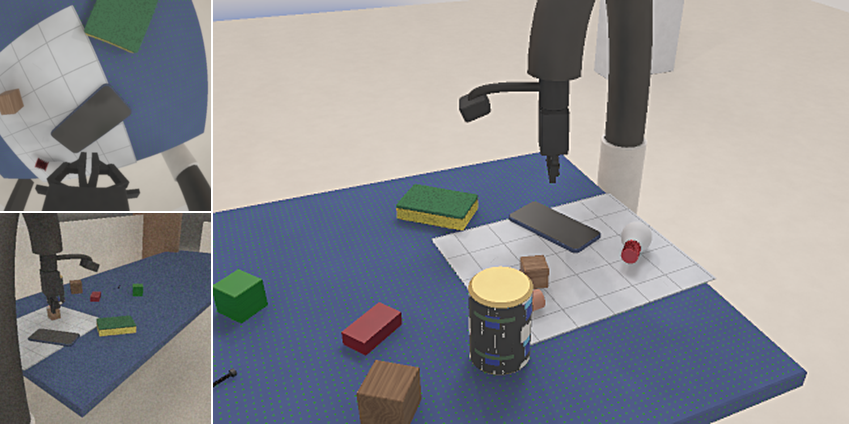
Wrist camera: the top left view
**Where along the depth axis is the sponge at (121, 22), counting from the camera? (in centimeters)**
13.6cm.

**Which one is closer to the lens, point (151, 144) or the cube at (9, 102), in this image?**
The cube at (9, 102).

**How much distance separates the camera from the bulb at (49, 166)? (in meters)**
0.227m.

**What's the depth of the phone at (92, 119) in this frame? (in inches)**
8.3in.

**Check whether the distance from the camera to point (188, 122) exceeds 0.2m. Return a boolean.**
True

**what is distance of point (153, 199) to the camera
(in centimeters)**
200.5cm.

